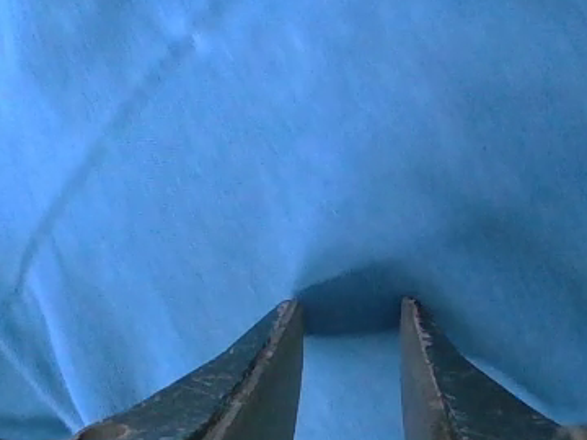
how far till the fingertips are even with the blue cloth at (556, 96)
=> 0.013 m
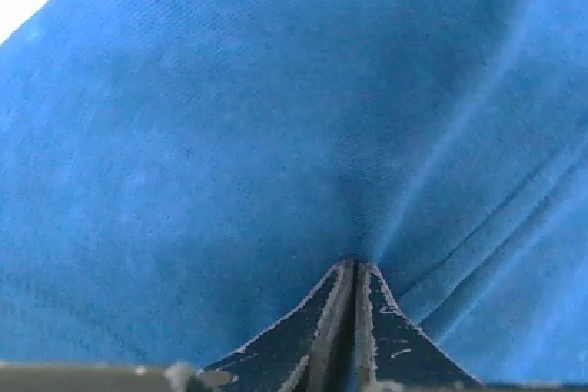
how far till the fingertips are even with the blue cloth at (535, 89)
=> 0.035 m
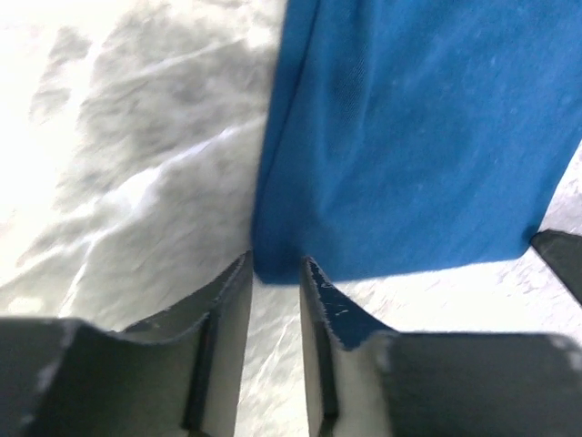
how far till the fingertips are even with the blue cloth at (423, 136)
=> 0.062 m
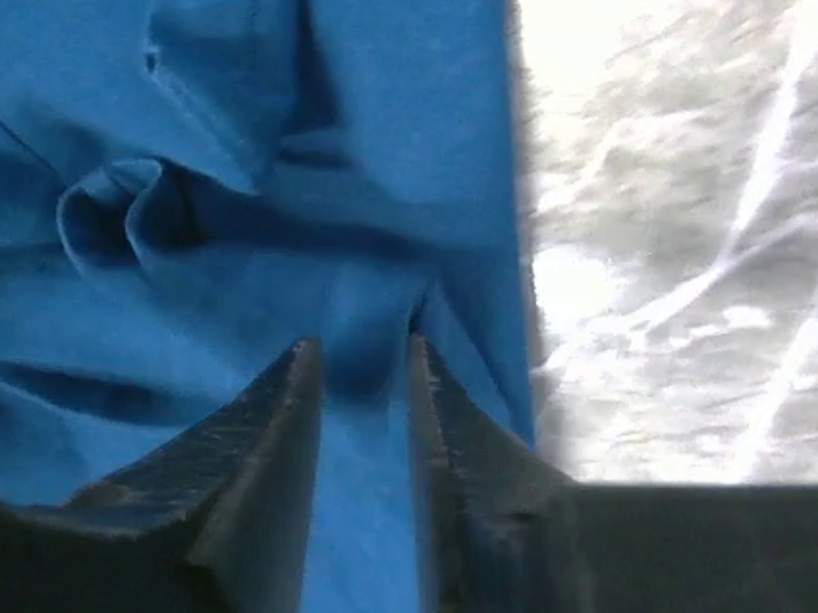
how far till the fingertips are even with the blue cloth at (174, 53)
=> 0.055 m
